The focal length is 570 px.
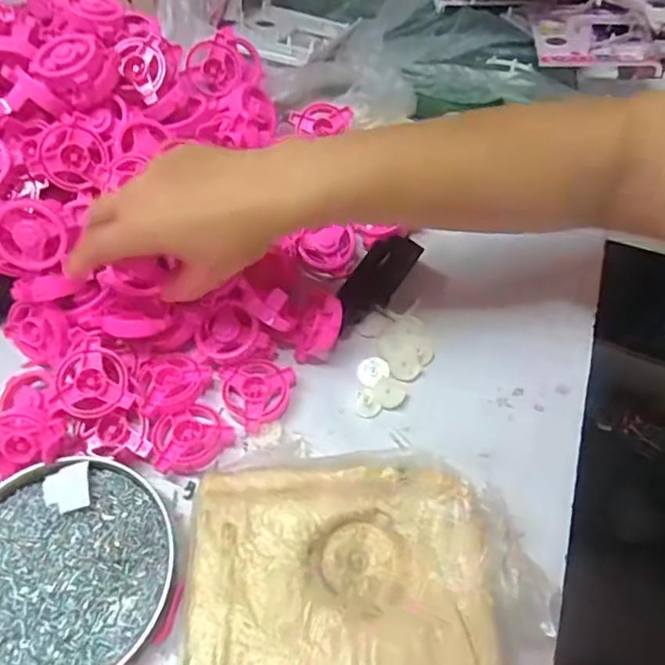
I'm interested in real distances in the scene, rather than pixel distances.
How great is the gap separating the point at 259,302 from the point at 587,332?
0.847 feet

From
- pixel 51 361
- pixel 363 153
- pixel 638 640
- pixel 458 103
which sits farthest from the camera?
pixel 458 103

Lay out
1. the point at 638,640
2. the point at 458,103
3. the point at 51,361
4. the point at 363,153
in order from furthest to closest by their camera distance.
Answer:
1. the point at 458,103
2. the point at 51,361
3. the point at 638,640
4. the point at 363,153

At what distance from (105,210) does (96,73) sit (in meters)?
0.157

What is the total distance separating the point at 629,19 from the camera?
59.2 cm

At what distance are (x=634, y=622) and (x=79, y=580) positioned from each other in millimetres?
358

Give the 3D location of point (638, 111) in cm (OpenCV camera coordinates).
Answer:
(17.2, -12.5, 31.9)

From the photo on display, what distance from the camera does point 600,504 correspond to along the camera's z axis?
404mm

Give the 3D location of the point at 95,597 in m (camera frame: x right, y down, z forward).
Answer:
(-0.144, 0.160, 0.342)

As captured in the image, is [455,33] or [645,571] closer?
[645,571]

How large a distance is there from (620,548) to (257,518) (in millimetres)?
253

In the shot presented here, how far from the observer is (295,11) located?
0.640 m

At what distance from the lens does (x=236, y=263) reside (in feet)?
1.099

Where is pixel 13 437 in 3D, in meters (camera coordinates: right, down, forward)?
(-0.208, 0.069, 0.369)

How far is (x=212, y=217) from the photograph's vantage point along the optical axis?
0.317 metres

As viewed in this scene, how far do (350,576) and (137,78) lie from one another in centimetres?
41.2

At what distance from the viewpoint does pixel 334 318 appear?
408mm

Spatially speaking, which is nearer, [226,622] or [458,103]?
[226,622]

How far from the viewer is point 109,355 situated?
1.298ft

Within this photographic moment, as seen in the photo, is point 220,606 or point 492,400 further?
point 492,400

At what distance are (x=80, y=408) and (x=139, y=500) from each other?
7.8 centimetres

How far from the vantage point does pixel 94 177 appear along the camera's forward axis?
41.6 centimetres

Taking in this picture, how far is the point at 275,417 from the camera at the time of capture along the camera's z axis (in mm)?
408
